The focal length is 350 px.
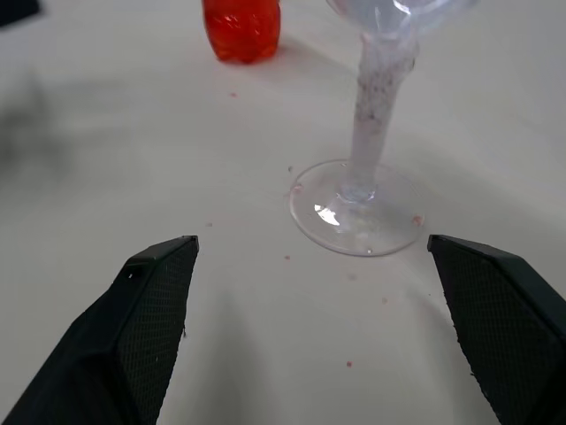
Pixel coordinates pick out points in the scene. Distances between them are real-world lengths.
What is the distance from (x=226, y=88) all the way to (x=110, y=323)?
0.846 feet

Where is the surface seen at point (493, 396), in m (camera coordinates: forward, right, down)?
(0.073, 0.045, 0.039)

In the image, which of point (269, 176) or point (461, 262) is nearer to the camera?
point (461, 262)

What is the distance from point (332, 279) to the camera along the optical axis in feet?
0.534

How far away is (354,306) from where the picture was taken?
153 millimetres

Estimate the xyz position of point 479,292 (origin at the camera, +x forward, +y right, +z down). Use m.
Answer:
(0.079, 0.046, 0.018)

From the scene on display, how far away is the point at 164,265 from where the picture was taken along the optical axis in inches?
3.13

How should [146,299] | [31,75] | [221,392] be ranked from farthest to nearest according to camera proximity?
[31,75] → [221,392] → [146,299]

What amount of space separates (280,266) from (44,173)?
0.528ft

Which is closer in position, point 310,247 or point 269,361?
point 269,361

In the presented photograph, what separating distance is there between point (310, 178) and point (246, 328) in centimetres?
10.2

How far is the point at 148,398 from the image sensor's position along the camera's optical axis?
0.067 m

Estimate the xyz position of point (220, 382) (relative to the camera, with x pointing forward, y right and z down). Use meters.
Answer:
(0.125, -0.021, 0.061)

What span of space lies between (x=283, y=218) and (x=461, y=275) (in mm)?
111

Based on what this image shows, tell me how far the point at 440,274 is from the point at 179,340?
0.073m

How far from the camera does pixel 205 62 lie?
1.056ft

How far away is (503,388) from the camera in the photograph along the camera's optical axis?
69 mm

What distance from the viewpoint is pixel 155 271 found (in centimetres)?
7.4

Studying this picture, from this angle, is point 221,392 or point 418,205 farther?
point 418,205

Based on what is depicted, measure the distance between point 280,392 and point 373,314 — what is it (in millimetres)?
52

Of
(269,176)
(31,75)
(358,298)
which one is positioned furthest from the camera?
(31,75)

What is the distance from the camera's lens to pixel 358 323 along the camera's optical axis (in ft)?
0.481

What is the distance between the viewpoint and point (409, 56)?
0.117 meters
